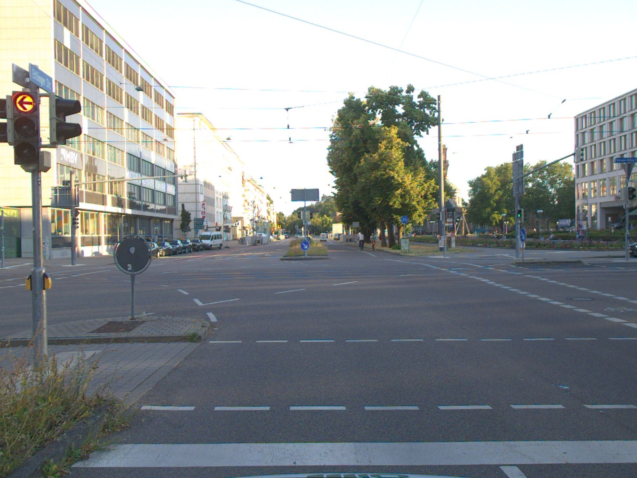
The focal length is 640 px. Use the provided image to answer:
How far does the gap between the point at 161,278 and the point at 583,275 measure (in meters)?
15.0

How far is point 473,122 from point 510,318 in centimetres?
1240

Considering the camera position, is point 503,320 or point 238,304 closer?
point 503,320

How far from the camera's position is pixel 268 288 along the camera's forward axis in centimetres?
1846

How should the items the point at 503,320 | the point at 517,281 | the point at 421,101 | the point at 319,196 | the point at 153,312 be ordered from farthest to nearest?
the point at 421,101, the point at 319,196, the point at 517,281, the point at 153,312, the point at 503,320

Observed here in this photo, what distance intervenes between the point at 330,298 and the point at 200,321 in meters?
5.27

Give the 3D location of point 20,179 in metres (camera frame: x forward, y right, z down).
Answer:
(52.48, -24.26, -4.62)

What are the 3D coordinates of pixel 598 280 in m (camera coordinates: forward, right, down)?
(19.60, 8.58, 1.21)

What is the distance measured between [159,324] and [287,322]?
7.71ft

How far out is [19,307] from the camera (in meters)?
15.7

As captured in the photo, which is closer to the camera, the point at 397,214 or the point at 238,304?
the point at 238,304

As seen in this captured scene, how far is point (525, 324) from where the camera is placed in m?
11.5

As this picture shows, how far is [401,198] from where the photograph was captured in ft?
199

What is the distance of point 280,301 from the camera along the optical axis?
50.1 feet

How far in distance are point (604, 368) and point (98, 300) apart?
12.6m

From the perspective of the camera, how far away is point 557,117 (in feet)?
76.0

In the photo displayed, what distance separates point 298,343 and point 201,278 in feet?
50.1

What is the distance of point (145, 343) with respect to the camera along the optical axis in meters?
9.66

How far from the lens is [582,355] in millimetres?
8592

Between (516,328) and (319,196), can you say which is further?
(319,196)

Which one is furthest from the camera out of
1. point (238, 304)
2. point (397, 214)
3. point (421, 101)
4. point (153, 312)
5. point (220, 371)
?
point (421, 101)

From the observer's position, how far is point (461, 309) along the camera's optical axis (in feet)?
45.3

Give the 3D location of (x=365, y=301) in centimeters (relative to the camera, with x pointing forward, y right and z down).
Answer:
(1535, 112, 141)
